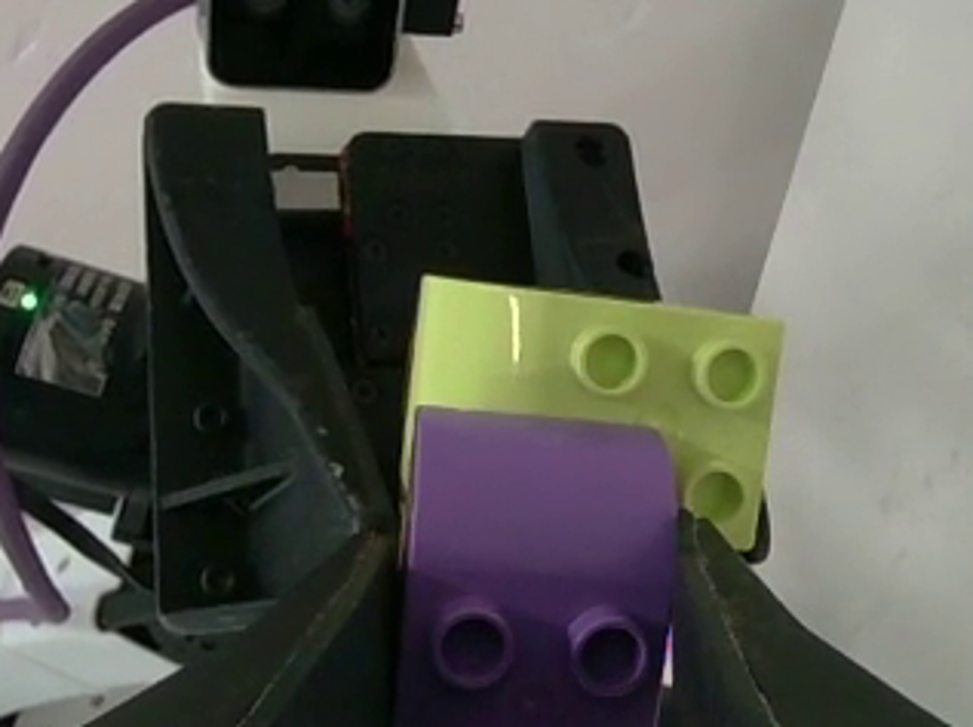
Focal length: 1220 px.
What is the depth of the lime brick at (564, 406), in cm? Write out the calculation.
True size ≈ 4.8 cm
Edge pixels: (408, 385), (767, 434)
Apparent size = √((767 − 408)² + (434 − 385)²) = 362 px
Distance from the camera = focal length × true size / apparent size = 1220 × 4.8 / 362 = 16.2 cm
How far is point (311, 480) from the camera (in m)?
0.175
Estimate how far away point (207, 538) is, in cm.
21.2
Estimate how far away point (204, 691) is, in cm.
9.3
